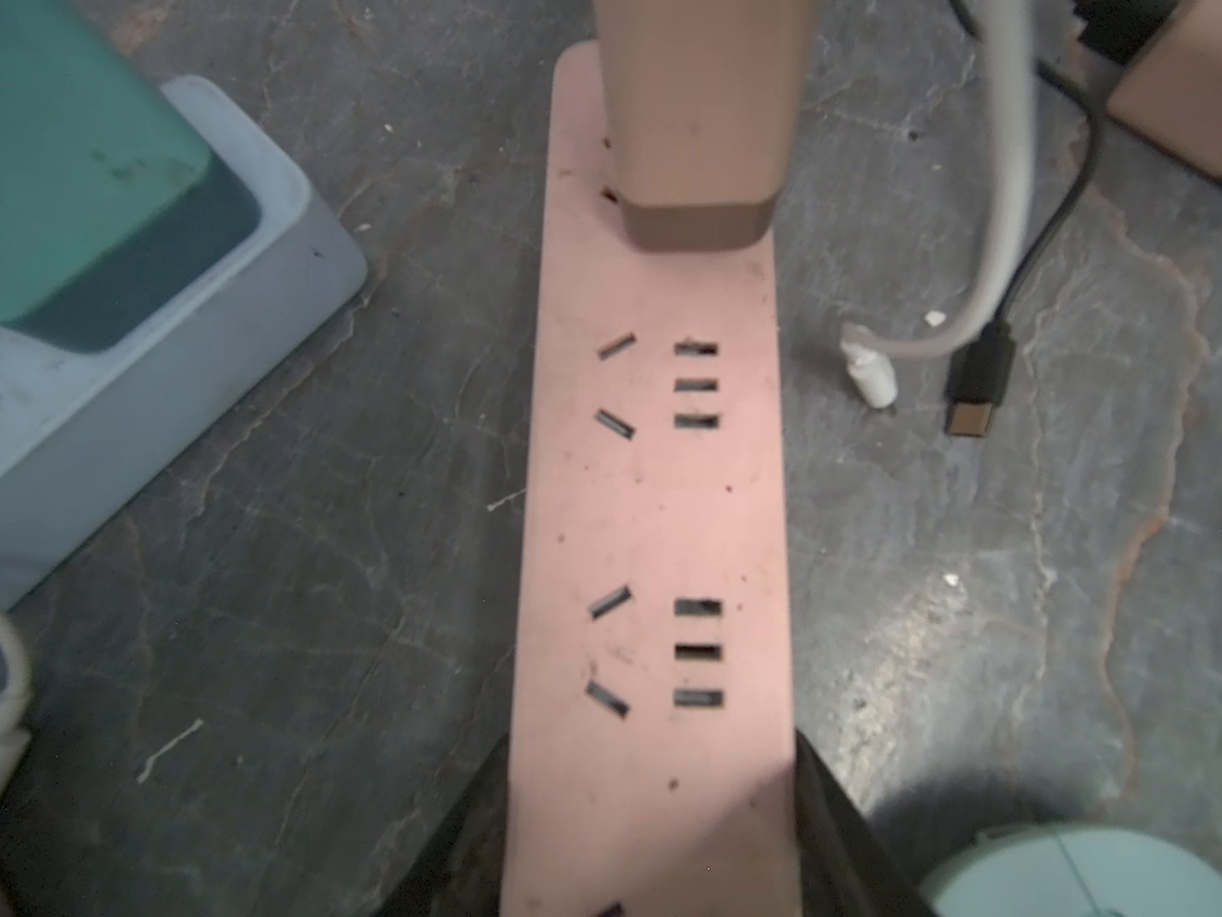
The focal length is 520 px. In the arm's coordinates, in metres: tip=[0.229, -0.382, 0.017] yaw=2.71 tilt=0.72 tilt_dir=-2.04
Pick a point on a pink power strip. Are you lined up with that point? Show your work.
Pink power strip: at (649, 492)
Where the gripper would land if it went straight down: (647, 752)
Gap right in the image ~ 0.000 m
Gap up in the image ~ 0.041 m
Image right, in the arm's axes = (cos(yaw), sin(yaw)) = (cos(2.71), sin(2.71)) = (-0.908, 0.418)
Image up, in the arm's axes = (-sin(yaw), cos(yaw)) = (-0.418, -0.908)
Move = gap right * image right + gap up * image up = 0.000 * (-0.908, 0.418) + 0.041 * (-0.418, -0.908) = (-0.017, -0.037) m
Target = tip + move = (0.229, -0.382) + (-0.017, -0.037) = (0.212, -0.419) m
Length of the move = sqrt((-0.017)**2 + (-0.037)**2) = 0.041 m
Lined up (within 0.02 m)? 0.041 >= 0.02, so no
